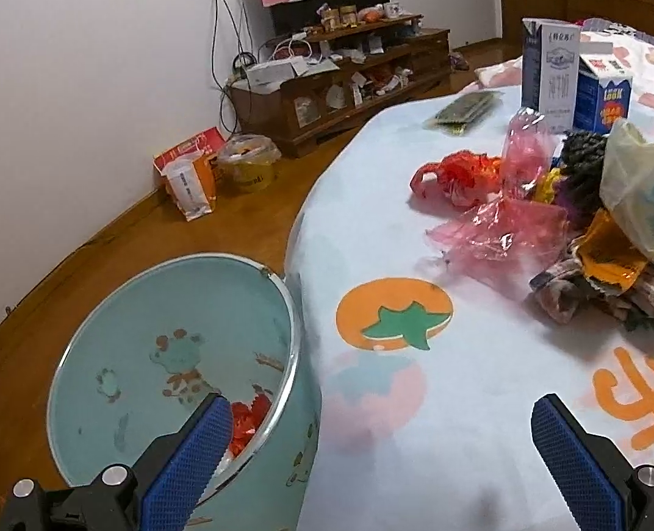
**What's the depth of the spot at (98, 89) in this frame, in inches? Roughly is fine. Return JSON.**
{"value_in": 55}

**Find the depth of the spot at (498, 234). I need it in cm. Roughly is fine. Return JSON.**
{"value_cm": 19}

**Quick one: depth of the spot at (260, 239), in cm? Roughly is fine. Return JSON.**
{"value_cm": 139}

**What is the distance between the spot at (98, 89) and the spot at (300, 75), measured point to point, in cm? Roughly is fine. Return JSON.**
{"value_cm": 98}

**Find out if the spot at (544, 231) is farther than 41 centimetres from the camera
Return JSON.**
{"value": false}

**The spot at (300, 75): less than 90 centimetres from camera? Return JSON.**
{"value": false}

